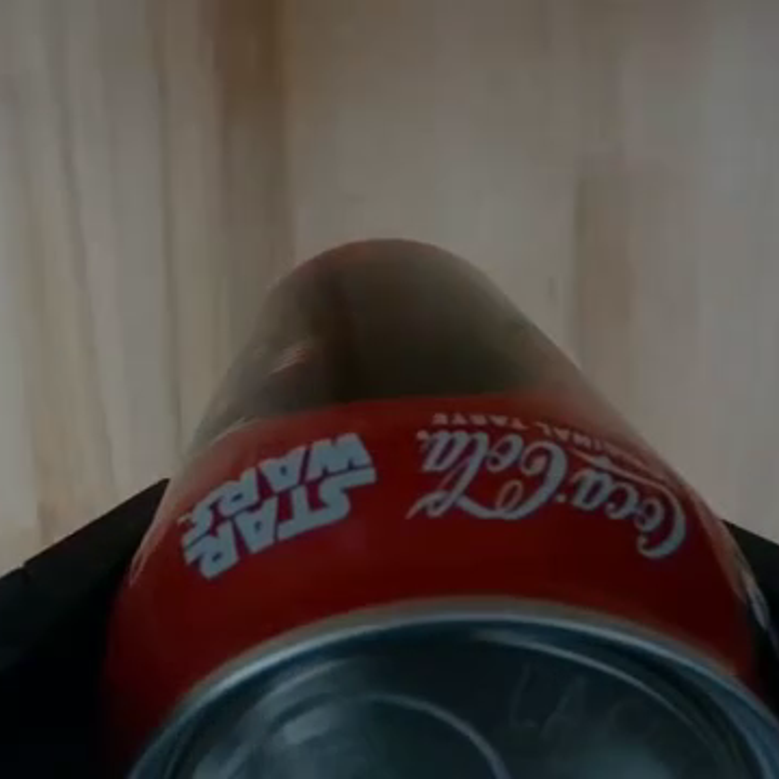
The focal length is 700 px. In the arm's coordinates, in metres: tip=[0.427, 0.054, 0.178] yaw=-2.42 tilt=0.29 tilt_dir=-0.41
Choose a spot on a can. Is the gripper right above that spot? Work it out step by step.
Can: at (440, 596)
Spot straight below the gripper: (400, 518)
Error right in the picture ≈ 0.005 m
Error up in the picture ≈ 0.007 m (as if seen from straight overhead; perspective puts the point's pixel below the landing spot)
Picture right, in the arm's axes = (cos(yaw), sin(yaw)) = (cos(-2.42), sin(-2.42)) = (-0.751, -0.661)
Picture up, in the arm's axes = (-sin(yaw), cos(yaw)) = (0.661, -0.751)
Move = error right · picture right + error up · picture up = 0.005 · (-0.751, -0.661) + 0.007 · (0.661, -0.751) = (0.001, -0.009) m
Goal = tip + move = (0.427, 0.054) + (0.001, -0.009) = (0.428, 0.045) m
Distance to move = √(0.001² + (-0.009)²) = 0.009 m
Lined up (within 0.02 m)? 0.009 < 0.02, so yes
